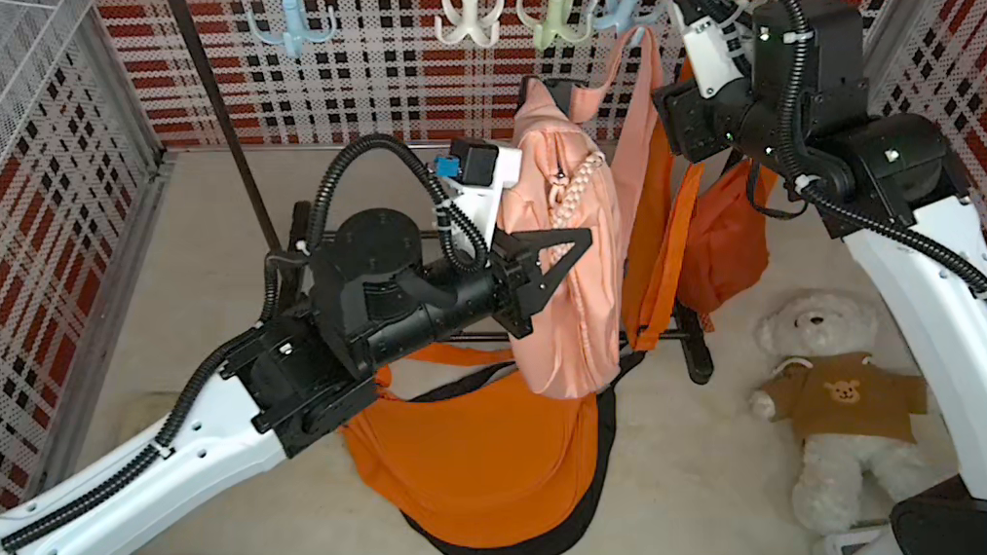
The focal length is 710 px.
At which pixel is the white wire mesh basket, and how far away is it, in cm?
(42, 4), 81.2 cm
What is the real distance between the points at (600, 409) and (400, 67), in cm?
61.9
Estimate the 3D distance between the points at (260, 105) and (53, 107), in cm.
32.0
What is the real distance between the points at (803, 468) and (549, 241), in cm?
52.1
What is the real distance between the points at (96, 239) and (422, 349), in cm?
79.6
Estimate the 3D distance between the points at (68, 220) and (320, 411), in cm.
74.7
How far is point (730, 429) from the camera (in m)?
0.92
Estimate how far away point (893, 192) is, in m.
0.44
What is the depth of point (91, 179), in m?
1.09
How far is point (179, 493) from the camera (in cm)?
43.3
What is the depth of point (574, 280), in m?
0.59
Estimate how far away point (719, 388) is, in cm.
96.0
